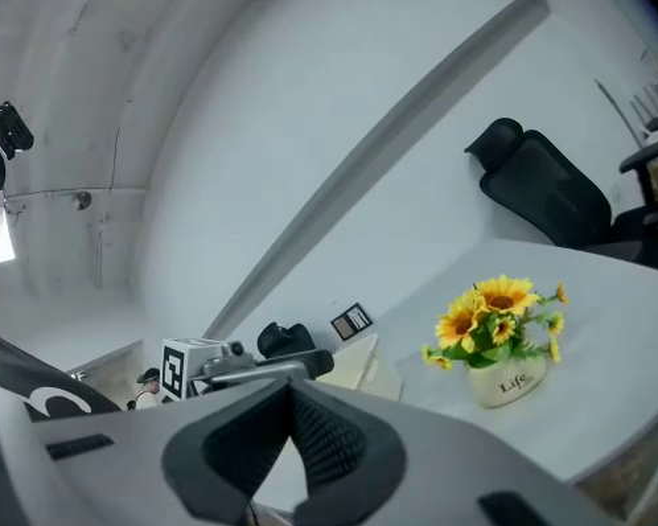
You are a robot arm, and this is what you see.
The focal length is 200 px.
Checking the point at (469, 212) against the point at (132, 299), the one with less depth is the point at (469, 212).
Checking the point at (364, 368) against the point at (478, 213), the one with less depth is the point at (364, 368).
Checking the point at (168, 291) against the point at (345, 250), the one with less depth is the point at (345, 250).
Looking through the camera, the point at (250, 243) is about 110cm away.
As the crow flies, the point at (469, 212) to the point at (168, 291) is 229cm.
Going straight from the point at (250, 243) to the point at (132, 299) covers 226cm.
